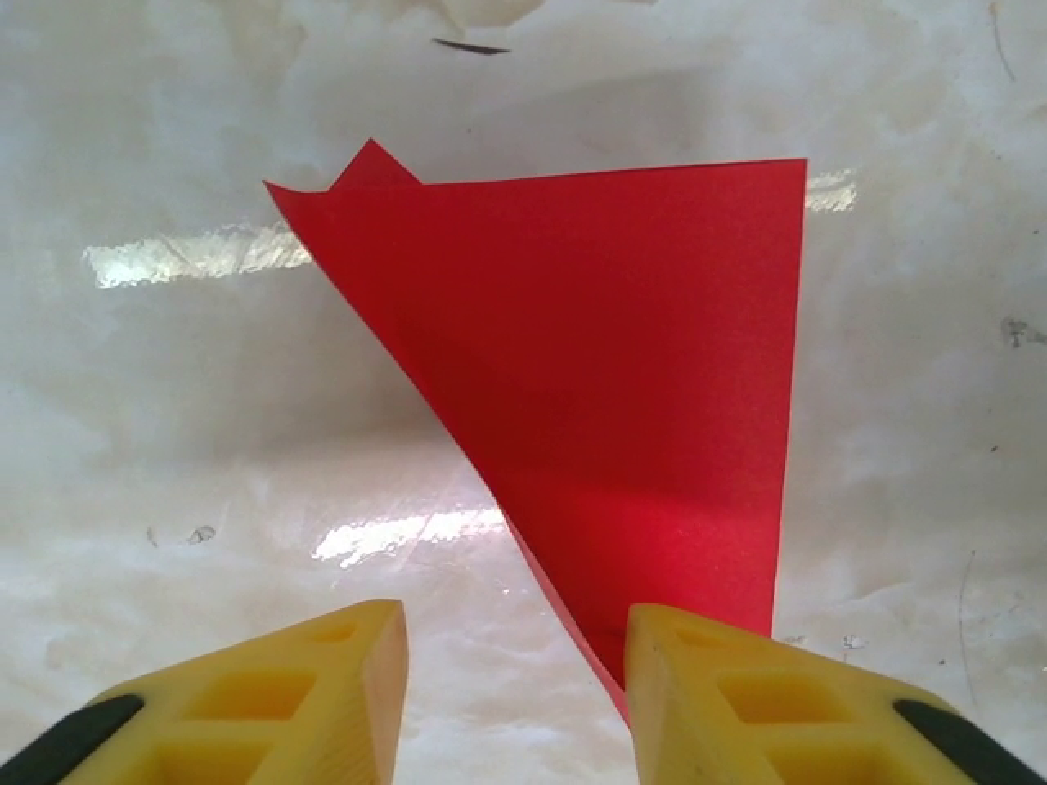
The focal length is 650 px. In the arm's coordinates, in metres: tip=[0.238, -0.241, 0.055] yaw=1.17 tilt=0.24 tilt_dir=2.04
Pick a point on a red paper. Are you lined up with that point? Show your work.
Red paper: pixel (591, 326)
Where the gripper would land: (485, 505)
Offset right in the image ~ 0.020 m
Offset up in the image ~ 0.039 m
Image right, in the arm's axes = (cos(yaw), sin(yaw)) = (cos(1.17), sin(1.17)) = (0.390, 0.921)
Image up, in the arm's axes = (-sin(yaw), cos(yaw)) = (-0.921, 0.390)
Move = offset right * image right + offset up * image up = 0.020 * (0.390, 0.921) + 0.039 * (-0.921, 0.390) = (-0.028, 0.034) m
Target = tip + move = (0.238, -0.241) + (-0.028, 0.034) = (0.210, -0.207) m
Length of the move = sqrt((-0.028)**2 + 0.034**2) = 0.044 m
Lined up (within 0.02 m)? 0.044 >= 0.02, so no
